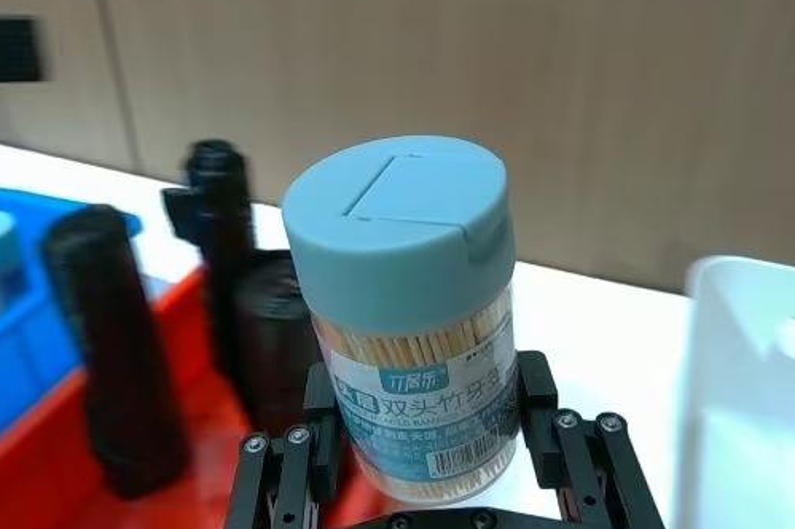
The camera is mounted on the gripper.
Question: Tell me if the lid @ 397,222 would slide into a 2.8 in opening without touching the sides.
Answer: yes

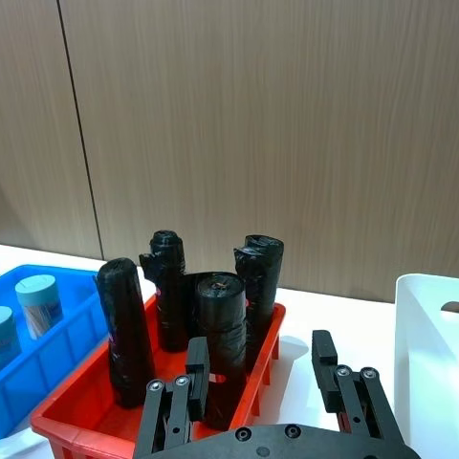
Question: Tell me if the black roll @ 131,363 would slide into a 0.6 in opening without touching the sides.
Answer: no

